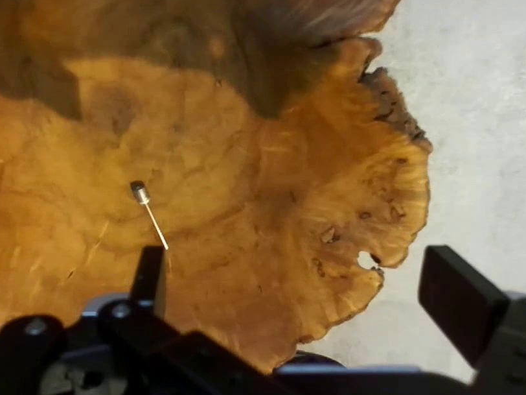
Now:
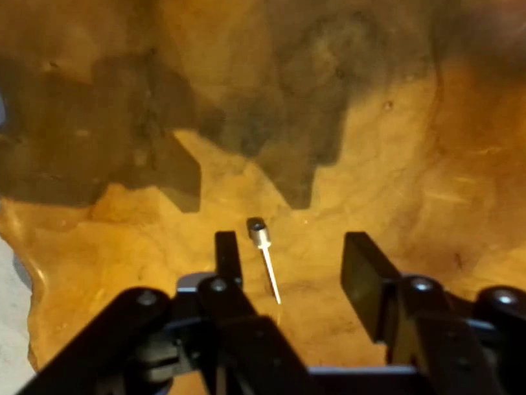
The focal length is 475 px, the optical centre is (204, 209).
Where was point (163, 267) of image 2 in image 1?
[69, 228]
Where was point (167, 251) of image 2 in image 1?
[70, 214]
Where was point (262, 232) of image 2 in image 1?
[141, 190]
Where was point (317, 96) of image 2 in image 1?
[163, 82]
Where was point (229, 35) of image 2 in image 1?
[85, 42]
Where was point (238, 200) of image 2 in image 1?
[119, 168]
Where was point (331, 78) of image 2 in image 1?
[171, 67]
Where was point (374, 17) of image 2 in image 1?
[190, 19]
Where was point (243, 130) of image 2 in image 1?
[112, 112]
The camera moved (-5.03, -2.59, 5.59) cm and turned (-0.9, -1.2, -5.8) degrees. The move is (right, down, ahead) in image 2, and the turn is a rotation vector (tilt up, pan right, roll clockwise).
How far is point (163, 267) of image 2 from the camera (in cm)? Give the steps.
In image 1: (69, 228)
Lens distortion: small
With the camera's turn undone = (69, 228) rotated by (0.9, 1.2, 5.8) degrees = (79, 207)
Parallax in x = 79 - 163 = -84 px
Pixels from centre = 79 - 204 = -125 px
Depth = (focal length · move right - pixels from centre · move ahead) / parallax = (475 · (-5.03) - (-125) · 5.59) / (-84) = (-2389.25 - (-698.75)) / (-84) = -1690.5 / (-84) = 20.1 cm
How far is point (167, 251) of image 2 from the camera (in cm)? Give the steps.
In image 1: (70, 214)
Lens distortion: small
With the camera's turn undone = (70, 214) rotated by (0.9, 1.2, 5.8) degrees = (81, 194)
Parallax in x = 81 - 167 = -86 px
Pixels from centre = 81 - 204 = -123 px
Depth = (focal length · move right - pixels from centre · move ahead) / parallax = (475 · (-5.03) - (-123) · 5.59) / (-86) = (-2389.25 - (-687.57)) / (-86) = -1701.68 / (-86) = 19.8 cm
